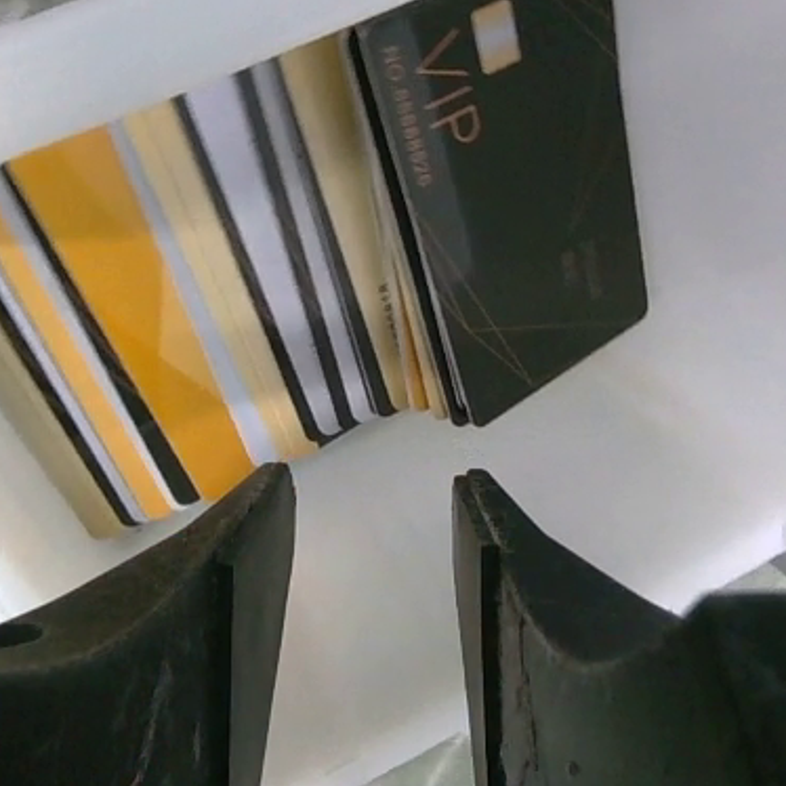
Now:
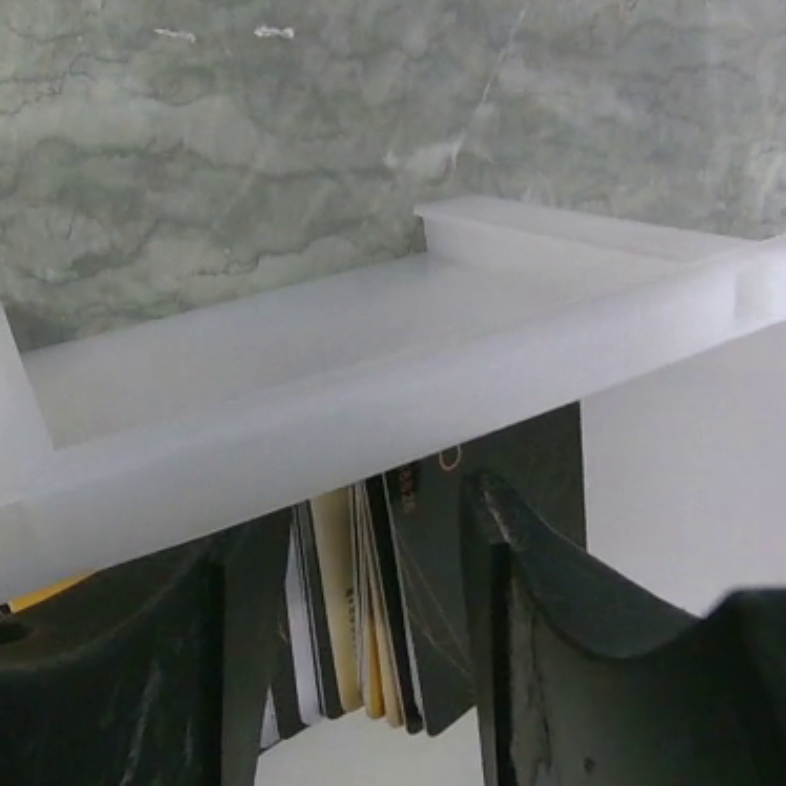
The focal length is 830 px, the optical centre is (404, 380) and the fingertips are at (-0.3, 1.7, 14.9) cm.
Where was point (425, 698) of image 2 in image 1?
[468, 392]
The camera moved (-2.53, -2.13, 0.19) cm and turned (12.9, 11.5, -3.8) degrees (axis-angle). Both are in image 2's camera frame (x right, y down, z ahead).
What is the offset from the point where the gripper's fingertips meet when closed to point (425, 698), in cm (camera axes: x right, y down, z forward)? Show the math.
Match in image 1: (468, 392)
Lens distortion: small
With the camera's turn undone = (468, 392) rotated by (-12.9, -11.5, 3.8) degrees = (292, 583)
Disparity in x = 292 − 425 = -133 px
Pixels from centre = 292 − 404 = -112 px
Depth = (focal length × move right − pixels from centre × move ahead) ÷ disparity = (830 × (-2.53) − (-112) × 0.19) ÷ (-133) = (-2099.9 − (-21.28)) ÷ (-133) = -2078.62 ÷ (-133) = 15.6 cm
Right of the camera = (x − centre x) × depth ÷ focal length = (425 − 404) × 15.6 ÷ 830 = 0.4 cm
Down from the camera = (y − centre y) × depth ÷ focal length = (698 − 380) × 15.6 ÷ 830 = 6.0 cm
From the fingertips = (right, down, depth) − fingertips = (0.4, 6.0, 15.6) − (-0.3, 1.7, 14.9) = (0.7, 4.3, 0.7) cm
If I closed now, would that point be between the fingertips? no
